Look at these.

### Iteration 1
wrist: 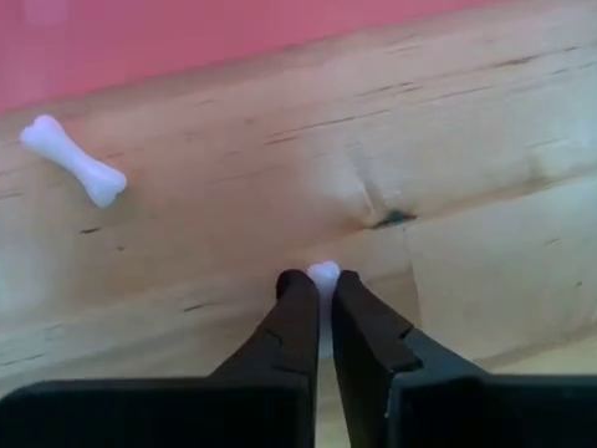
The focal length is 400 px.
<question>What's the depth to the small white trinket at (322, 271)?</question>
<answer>About 10.3 centimeters.</answer>

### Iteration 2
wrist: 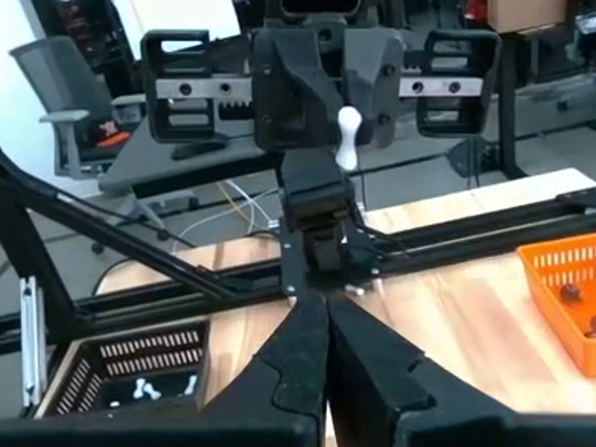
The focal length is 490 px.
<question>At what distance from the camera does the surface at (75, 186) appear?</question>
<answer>289.0 centimeters or so.</answer>
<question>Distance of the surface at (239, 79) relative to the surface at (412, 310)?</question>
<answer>Around 39.7 centimeters, point to point.</answer>
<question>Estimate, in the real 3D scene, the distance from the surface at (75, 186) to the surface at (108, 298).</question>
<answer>Roughly 247.0 centimeters.</answer>
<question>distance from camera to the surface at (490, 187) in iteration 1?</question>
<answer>The camera is 10.5 centimeters from the surface at (490, 187) in iteration 1.</answer>
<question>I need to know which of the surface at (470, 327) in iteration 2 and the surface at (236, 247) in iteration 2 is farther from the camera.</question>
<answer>I think the surface at (236, 247) in iteration 2.</answer>
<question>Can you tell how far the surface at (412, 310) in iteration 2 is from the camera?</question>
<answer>Close to 57.1 centimeters.</answer>
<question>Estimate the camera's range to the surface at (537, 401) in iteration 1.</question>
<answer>The camera is 3.4 centimeters from the surface at (537, 401) in iteration 1.</answer>
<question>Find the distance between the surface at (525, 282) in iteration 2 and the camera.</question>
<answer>Its depth is about 57.4 centimeters.</answer>
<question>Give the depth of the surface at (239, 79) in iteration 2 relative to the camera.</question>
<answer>25.4 centimeters, roughly.</answer>
